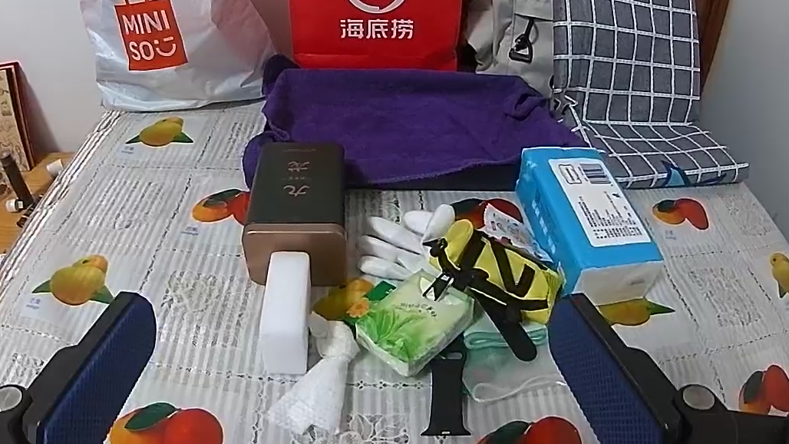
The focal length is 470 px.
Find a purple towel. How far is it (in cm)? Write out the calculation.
Position in the image: (405, 125)
Edges: (267, 119), (566, 128)
Apparent size = sqrt((566 - 267)**2 + (128 - 119)**2) = 299 px
True size ~ 35.1 cm
Distance from the camera = focal length * true size / apparent size = 470 * 35.1 / 299 = 55.2 cm
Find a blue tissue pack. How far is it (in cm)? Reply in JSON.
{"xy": [584, 223], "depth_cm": 35.8}
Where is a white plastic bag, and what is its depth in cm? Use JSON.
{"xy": [175, 31], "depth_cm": 51.4}
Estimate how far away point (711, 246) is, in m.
0.406
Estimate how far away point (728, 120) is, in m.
0.646
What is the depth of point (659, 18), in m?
0.553
